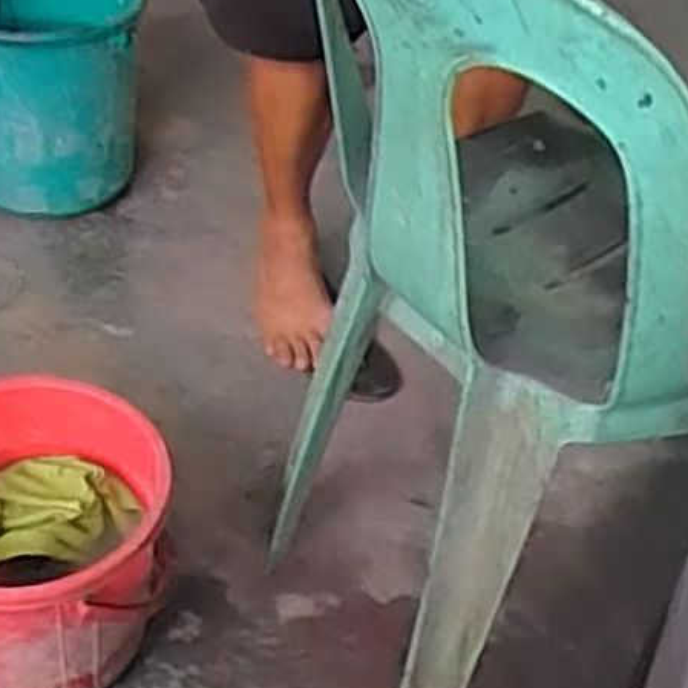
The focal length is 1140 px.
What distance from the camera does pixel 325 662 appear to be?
1128 millimetres

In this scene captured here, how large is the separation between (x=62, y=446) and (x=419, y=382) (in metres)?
0.512

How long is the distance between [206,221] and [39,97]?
0.314m

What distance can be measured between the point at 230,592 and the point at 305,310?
16.08 inches

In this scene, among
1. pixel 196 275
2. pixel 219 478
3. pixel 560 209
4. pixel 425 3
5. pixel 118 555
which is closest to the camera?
pixel 425 3

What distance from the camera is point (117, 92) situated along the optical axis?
1493 mm

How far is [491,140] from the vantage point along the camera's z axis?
1103 millimetres

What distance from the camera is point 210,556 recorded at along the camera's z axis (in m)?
1.221

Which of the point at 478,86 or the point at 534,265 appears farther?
the point at 478,86

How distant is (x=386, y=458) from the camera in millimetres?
1339

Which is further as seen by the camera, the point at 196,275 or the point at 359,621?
the point at 196,275

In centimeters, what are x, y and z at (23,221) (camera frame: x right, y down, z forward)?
(-45.9, -17.6, 162.7)

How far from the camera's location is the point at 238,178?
174.2 cm

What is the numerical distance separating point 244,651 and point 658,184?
67.9cm

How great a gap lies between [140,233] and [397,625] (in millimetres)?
736

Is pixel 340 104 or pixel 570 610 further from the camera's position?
pixel 570 610

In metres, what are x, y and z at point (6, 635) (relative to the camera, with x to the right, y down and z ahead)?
(-0.278, 0.240, 0.944)

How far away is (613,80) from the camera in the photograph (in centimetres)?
60.4

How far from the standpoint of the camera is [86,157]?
1.566m

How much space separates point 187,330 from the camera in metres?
1.464

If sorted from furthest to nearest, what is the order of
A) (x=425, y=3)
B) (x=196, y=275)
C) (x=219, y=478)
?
(x=196, y=275)
(x=219, y=478)
(x=425, y=3)

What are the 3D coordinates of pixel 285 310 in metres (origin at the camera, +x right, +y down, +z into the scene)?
(-0.075, -0.043, 1.462)

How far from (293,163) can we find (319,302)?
0.589 feet
